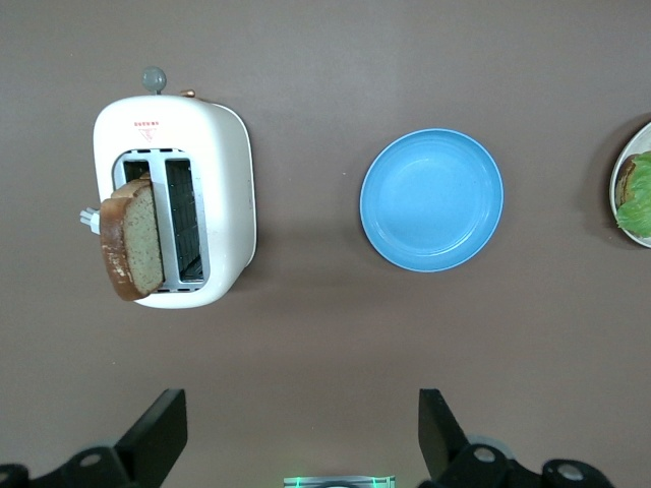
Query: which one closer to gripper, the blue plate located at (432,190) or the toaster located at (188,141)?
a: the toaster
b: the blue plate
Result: a
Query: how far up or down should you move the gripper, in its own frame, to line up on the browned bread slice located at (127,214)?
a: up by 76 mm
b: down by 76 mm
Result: a
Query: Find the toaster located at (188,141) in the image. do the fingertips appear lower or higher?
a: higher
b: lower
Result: b
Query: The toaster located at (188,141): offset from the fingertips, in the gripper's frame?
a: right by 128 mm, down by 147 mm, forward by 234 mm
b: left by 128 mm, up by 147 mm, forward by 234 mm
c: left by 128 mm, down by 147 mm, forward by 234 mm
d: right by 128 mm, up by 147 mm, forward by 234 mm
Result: b
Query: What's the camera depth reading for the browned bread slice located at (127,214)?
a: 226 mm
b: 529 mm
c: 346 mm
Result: c
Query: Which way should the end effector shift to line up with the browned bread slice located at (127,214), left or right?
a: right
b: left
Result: b
